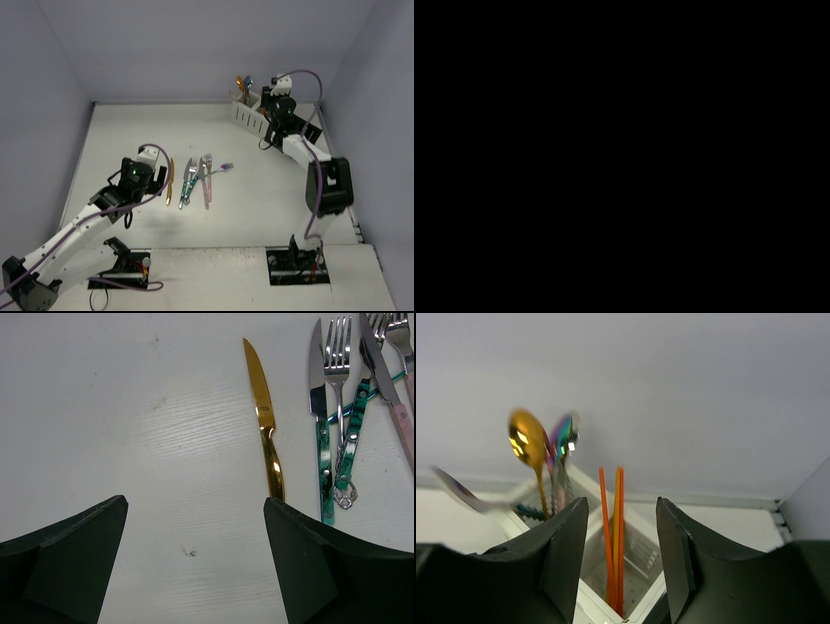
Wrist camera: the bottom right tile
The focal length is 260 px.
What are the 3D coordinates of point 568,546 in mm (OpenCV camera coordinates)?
(-21, 32, 102)

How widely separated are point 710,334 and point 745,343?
4.3 cm

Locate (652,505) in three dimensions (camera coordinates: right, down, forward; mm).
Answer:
(55, 67, 445)

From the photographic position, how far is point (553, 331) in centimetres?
27.4

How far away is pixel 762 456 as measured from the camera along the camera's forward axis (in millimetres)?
415

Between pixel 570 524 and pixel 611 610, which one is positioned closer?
pixel 570 524

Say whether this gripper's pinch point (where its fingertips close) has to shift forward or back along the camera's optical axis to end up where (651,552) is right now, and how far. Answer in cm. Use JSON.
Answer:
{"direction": "forward", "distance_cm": 11.8}

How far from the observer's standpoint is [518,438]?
0.893 feet

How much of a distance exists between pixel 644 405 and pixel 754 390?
0.143m

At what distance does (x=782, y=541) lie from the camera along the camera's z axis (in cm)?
42.4

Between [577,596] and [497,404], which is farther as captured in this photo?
[497,404]

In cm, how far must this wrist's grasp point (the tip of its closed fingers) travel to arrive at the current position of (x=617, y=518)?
12.0

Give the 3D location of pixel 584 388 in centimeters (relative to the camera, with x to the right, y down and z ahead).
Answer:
(-4.6, -10.1, 32.6)

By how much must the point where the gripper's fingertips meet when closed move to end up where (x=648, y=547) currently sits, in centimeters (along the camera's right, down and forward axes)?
(3.0, 6.3, 11.7)

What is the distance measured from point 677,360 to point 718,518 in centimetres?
27.7

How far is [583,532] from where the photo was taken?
0.138 m

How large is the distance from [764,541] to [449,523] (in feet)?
1.644

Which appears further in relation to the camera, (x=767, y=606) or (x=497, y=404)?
(x=497, y=404)

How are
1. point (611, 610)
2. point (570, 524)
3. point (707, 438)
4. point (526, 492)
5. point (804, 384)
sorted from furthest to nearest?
point (707, 438), point (804, 384), point (526, 492), point (611, 610), point (570, 524)

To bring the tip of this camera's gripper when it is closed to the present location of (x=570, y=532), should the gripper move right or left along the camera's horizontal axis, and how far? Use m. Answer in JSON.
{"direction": "left", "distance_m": 0.021}

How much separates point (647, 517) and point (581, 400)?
0.216 meters

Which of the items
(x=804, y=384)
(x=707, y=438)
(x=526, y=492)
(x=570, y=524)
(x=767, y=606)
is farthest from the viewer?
(x=707, y=438)

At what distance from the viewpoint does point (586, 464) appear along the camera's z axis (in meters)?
0.427

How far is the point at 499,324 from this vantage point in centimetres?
26.9

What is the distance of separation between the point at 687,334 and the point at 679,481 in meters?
0.252

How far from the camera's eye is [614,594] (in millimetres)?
269

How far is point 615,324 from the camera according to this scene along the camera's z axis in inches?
10.62
